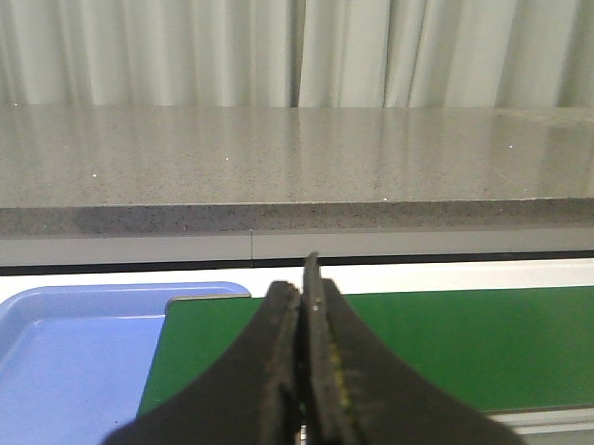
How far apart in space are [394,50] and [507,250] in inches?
22.25

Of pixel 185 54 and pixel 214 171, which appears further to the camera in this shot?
pixel 185 54

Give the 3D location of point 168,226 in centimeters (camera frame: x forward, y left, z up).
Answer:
(59.6, 16.0, -0.5)

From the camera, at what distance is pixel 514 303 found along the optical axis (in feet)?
1.49

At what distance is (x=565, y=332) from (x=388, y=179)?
320mm

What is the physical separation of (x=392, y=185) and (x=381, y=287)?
0.15 m

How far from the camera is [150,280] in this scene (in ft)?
1.95

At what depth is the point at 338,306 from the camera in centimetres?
9.7

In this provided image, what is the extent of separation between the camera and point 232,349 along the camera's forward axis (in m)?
0.08

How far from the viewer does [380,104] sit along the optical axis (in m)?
1.08

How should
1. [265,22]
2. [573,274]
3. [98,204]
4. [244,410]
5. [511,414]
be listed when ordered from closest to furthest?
[244,410] → [511,414] → [98,204] → [573,274] → [265,22]

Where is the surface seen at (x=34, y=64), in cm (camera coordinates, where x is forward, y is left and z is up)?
(99.8, 55.0, 33.3)

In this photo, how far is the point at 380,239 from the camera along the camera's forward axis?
0.64 m

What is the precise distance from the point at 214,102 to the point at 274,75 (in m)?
0.15

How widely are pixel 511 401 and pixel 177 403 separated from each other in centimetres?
34.2

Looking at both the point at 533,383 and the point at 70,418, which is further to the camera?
the point at 70,418

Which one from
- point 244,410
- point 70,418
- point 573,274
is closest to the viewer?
point 244,410

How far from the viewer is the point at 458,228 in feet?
2.09

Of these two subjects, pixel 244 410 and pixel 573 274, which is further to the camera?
pixel 573 274

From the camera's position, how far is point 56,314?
516mm

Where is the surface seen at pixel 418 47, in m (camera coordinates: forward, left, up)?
(1.041, -0.268, 0.387)

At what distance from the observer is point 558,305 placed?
1.493 feet

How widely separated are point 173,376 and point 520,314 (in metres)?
0.31
